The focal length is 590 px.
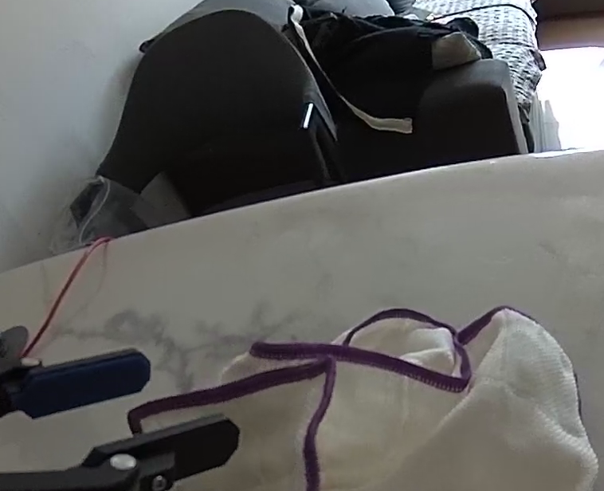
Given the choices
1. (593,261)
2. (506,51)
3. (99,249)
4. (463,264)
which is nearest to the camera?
(593,261)

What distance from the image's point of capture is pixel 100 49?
128.6 centimetres

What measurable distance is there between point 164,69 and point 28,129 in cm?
29.6

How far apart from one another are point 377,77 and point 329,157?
29.2 centimetres

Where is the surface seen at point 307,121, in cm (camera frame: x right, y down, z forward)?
(0.9, -19.6, 92.3)

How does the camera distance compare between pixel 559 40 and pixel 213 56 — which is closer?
pixel 213 56

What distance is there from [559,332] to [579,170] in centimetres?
15.3

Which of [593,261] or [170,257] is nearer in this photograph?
[593,261]

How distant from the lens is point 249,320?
14.99 inches

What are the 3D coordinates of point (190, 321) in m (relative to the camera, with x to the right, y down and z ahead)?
(-0.078, 0.052, 0.408)

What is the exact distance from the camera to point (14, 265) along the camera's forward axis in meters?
1.015

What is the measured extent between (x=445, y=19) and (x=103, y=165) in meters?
1.464

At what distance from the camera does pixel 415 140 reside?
3.666ft

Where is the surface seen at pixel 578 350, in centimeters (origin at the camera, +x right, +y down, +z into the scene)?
(13.1, 4.5, 25.7)

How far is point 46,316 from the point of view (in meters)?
0.520

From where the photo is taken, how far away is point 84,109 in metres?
1.227

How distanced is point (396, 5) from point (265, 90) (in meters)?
1.514

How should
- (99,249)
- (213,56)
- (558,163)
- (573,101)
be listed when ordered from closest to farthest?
(558,163), (99,249), (213,56), (573,101)

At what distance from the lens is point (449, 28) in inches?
45.61

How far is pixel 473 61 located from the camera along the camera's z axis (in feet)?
3.787

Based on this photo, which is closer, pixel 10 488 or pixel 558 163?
pixel 10 488

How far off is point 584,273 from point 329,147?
738mm

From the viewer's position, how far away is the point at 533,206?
1.178 ft
